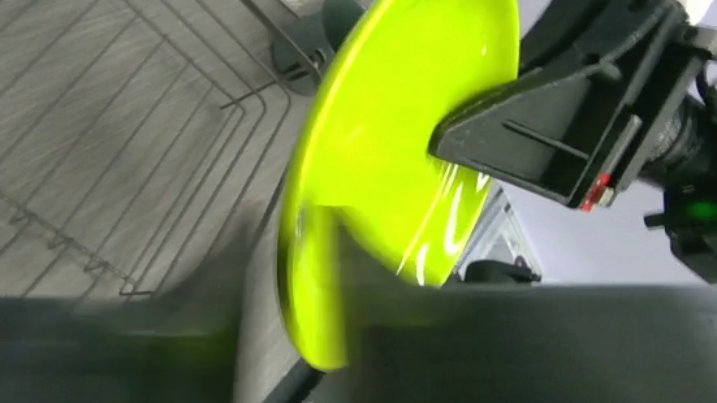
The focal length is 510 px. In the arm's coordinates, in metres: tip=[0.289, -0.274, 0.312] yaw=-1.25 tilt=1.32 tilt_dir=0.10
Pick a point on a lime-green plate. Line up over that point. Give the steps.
Lime-green plate: pixel (437, 42)
Spot straight below the gripper: (34, 287)
Gap right in the image ≈ 0.047 m
Gap up in the image ≈ 0.065 m
Image right, in the arm's axes = (cos(yaw), sin(yaw)) = (cos(-1.25), sin(-1.25)) = (0.315, -0.949)
Image up, in the arm's axes = (-sin(yaw), cos(yaw)) = (0.949, 0.315)
Move = gap right × image right + gap up × image up = 0.047 × (0.315, -0.949) + 0.065 × (0.949, 0.315) = (0.076, -0.024) m
New position = tip + move = (0.289, -0.274) + (0.076, -0.024) = (0.365, -0.298) m
Length of the move = √(0.076² + (-0.024)²) = 0.080 m
Already lined up (within 0.02 m)? 0.080 ≥ 0.02, so no
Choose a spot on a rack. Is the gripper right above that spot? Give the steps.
Rack: pixel (87, 118)
Spot straight below the gripper: (34, 287)
Gap right in the image ≈ 0.017 m
Gap up in the image ≈ 0.133 m
Image right, in the arm's axes = (cos(yaw), sin(yaw)) = (cos(-1.25), sin(-1.25)) = (0.315, -0.949)
Image up, in the arm's axes = (-sin(yaw), cos(yaw)) = (0.949, 0.315)
Move = gap right × image right + gap up × image up = 0.017 × (0.315, -0.949) + 0.133 × (0.949, 0.315) = (0.132, 0.026) m
New position = tip + move = (0.289, -0.274) + (0.132, 0.026) = (0.421, -0.248) m
Length of the move = √(0.132² + 0.026²) = 0.135 m
Lined up (within 0.02 m)? 0.135 ≥ 0.02, so no
